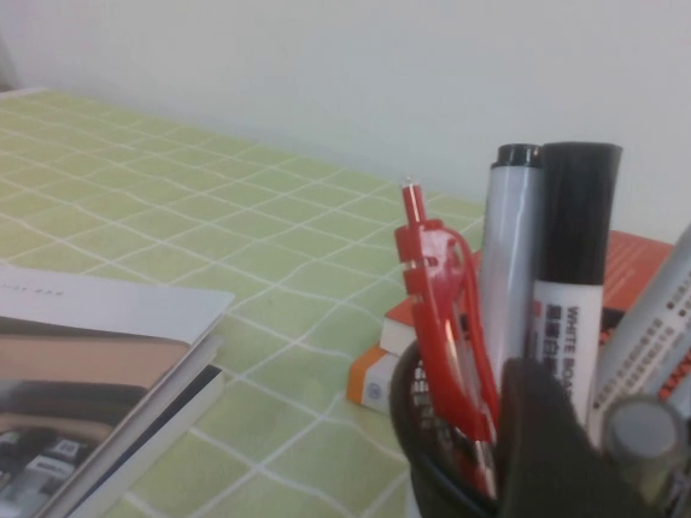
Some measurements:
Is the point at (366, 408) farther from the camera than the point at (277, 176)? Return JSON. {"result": false}
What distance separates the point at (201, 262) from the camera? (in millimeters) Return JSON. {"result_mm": 456}
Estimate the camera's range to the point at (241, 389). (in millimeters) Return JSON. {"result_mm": 334}
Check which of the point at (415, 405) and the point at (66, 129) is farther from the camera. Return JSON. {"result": "point at (66, 129)"}
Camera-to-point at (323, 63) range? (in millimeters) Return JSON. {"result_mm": 636}
